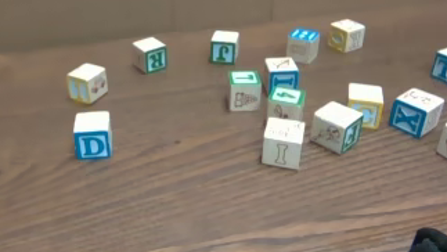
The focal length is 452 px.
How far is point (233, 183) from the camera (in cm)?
36.1
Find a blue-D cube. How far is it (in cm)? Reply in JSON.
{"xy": [91, 136], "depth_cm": 38.7}
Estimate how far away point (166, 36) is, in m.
0.627
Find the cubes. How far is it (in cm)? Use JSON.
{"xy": [284, 144], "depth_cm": 36.3}
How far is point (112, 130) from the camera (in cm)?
43.5
